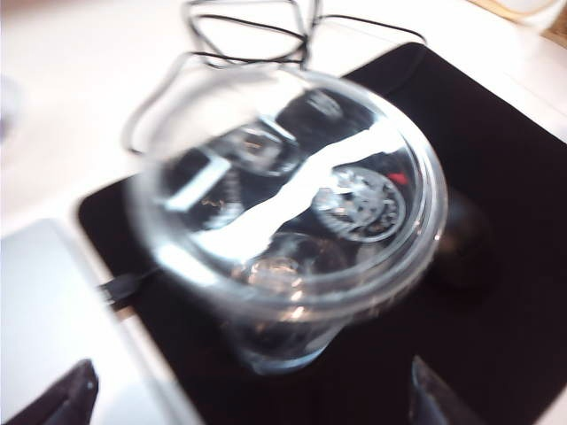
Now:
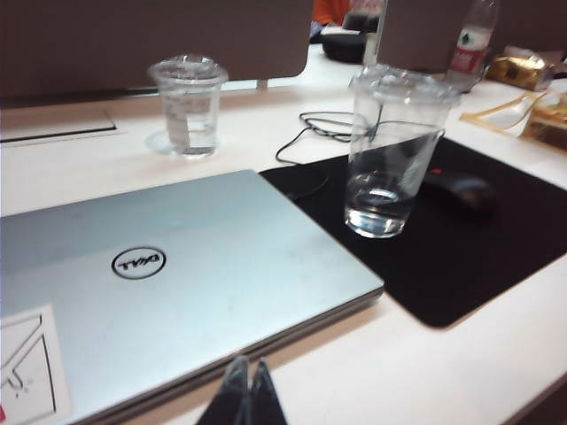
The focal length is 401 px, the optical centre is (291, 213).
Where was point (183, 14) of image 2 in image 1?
out of view
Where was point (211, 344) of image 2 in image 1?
out of view
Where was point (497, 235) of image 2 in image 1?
[487, 330]
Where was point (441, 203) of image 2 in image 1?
hidden
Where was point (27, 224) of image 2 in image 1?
out of view
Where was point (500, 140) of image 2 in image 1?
[516, 44]
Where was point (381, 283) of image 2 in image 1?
out of view
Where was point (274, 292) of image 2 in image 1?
out of view
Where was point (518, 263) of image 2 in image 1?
[515, 412]
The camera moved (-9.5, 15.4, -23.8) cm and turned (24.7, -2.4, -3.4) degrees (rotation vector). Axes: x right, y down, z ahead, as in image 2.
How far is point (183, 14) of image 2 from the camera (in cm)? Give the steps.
Match in image 1: out of view, so can't triangulate
Depth by eye ~ 67.4 cm
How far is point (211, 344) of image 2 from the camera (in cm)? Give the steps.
Match in image 1: out of view, so can't triangulate
Depth by eye ~ 25.9 cm
